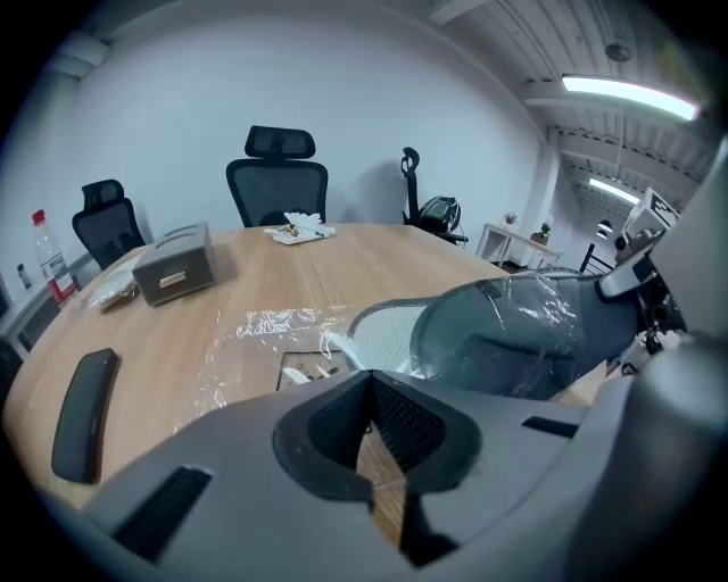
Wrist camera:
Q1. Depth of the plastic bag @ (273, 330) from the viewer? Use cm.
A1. 17.0

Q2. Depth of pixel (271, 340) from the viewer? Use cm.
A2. 15.9

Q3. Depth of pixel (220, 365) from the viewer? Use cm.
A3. 12.2

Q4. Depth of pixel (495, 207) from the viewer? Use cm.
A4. 205.4

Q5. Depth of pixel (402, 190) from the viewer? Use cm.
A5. 144.7

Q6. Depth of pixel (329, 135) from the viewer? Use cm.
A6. 100.1

